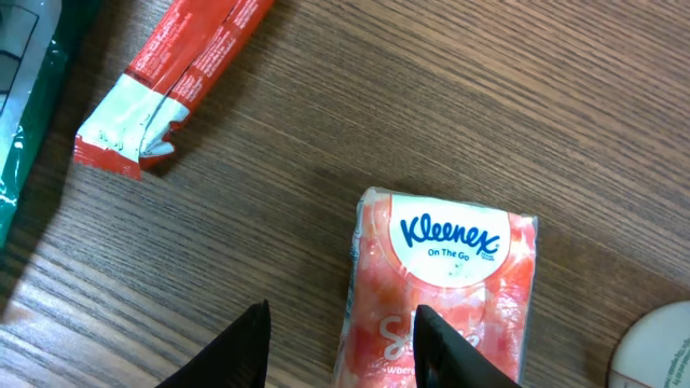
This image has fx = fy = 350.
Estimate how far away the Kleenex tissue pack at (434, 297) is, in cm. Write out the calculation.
Physical size ≈ 5.3 cm
Endpoints: (350, 286), (527, 311)
Apparent size = √((527 - 350)² + (311 - 286)²) = 179 px
Depth = focal length × physical size / apparent size = 350 × 5.3 / 179 = 10.4 cm
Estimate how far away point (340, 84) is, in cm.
13.2
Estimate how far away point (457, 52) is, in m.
0.134
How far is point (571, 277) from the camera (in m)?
0.132
